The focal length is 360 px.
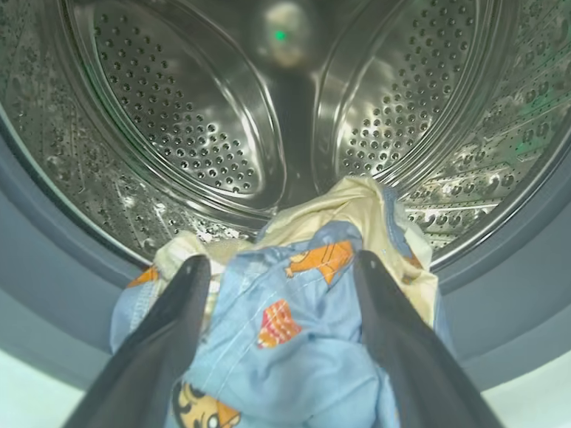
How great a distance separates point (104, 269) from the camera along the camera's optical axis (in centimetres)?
22.2

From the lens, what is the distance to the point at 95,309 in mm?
190

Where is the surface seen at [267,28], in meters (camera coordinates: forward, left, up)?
(0.340, 0.017, 0.180)

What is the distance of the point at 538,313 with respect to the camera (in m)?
0.160

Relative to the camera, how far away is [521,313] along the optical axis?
0.168m

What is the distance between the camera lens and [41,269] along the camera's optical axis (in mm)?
178

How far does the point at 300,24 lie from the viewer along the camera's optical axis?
338 mm

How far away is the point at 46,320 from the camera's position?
0.523 ft

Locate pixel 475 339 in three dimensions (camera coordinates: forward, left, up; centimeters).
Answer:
(18.0, -9.4, -6.3)

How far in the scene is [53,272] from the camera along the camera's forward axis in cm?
18.3

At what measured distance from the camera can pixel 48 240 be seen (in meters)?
0.196
